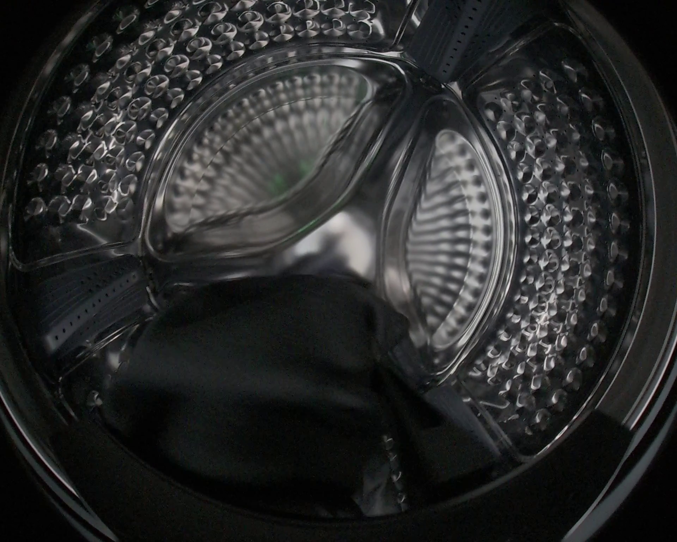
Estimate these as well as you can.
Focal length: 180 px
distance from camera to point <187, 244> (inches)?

Roughly 6.9 in.

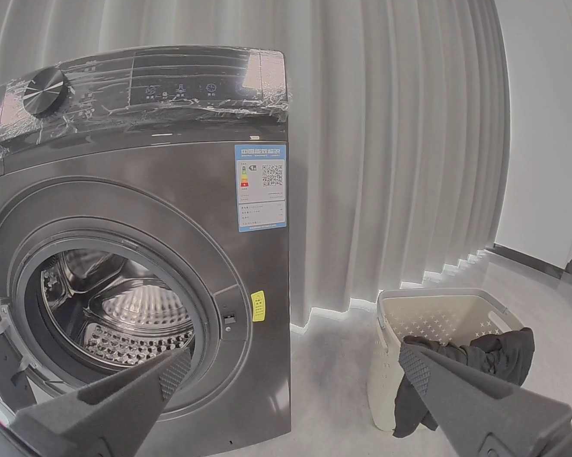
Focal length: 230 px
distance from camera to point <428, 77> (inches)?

Roughly 32.8 in.

